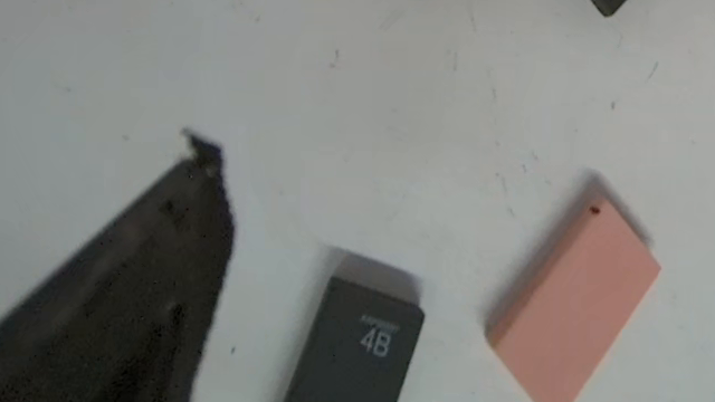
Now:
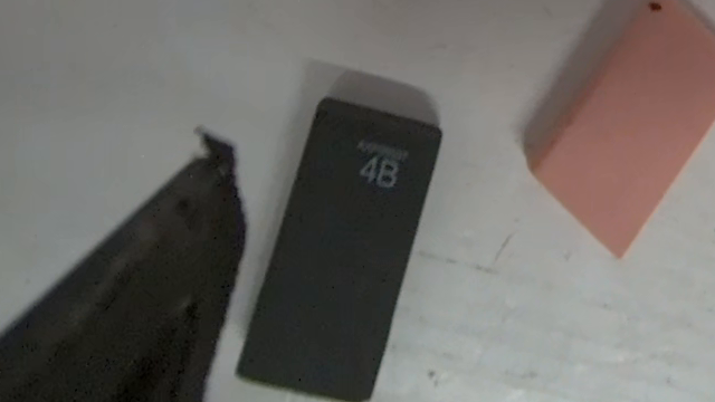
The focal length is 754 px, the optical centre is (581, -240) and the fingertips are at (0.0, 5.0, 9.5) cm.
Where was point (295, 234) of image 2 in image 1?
[303, 392]
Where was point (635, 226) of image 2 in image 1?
[568, 398]
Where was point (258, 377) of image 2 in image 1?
out of view
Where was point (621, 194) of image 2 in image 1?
[560, 370]
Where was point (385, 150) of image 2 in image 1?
[381, 323]
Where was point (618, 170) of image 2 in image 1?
[559, 348]
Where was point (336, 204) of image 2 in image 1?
[339, 368]
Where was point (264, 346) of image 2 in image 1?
out of view
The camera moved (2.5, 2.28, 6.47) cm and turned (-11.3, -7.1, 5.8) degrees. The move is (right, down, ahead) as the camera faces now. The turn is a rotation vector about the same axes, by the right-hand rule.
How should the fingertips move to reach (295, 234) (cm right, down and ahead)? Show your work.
Match in image 1: (303, 392)
Lens distortion: small
Corrected for the turn = (303, 392) rotated by (11.3, 7.1, -5.8) degrees = (481, 175)
Disparity in x = 481 - 295 = 186 px
Pixels from centre = 481 - 581 = -100 px
Depth = (focal length * move right - pixels from centre * move ahead) / disparity = (754 * 2.5 - (-100) * 6.47) / 186 = (1885 - (-647)) / 186 = 2532 / 186 = 13.6 cm
Right of the camera ~ -5.2 cm
Down from the camera ~ 8.0 cm
From the fingertips = (right, down, depth) - fingertips = (-5.2, 8.0, 13.6) - (0.0, 5.0, 9.5) = (-5.2, 3.0, 4.1) cm
Between the fingers? no
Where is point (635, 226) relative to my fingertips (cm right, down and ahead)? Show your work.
Match in image 1: (568, 398)
Lens distortion: small
Corrected for the turn = (568, 398) rotated by (11.3, 7.1, -5.8) degrees = (708, 176)
Disparity in x = 708 - 635 = 73 px
Pixels from centre = 708 - 581 = 127 px
Depth = (focal length * move right - pixels from centre * move ahead) / disparity = (754 * 2.5 - 127 * 6.47) / 73 = (1885 - 821.69) / 73 = 1063.31 / 73 = 14.6 cm
Right of the camera ~ 1.0 cm
Down from the camera ~ 8.5 cm
From the fingertips = (right, down, depth) - fingertips = (1.0, 8.5, 14.6) - (0.0, 5.0, 9.5) = (1.0, 3.5, 5.1) cm
Between the fingers? no
